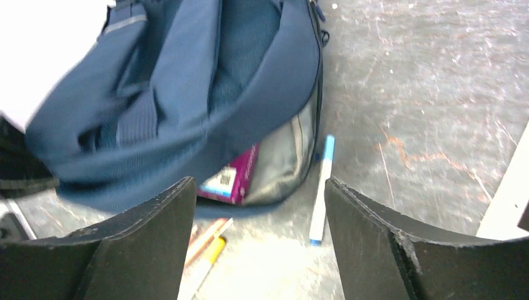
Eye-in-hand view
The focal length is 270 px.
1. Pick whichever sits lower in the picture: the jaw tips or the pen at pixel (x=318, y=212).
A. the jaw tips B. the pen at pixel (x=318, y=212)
B.
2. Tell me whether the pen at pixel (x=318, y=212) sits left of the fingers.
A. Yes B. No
B.
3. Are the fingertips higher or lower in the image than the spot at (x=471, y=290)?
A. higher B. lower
A.
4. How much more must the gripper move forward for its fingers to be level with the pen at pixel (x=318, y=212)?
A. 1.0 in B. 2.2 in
B.
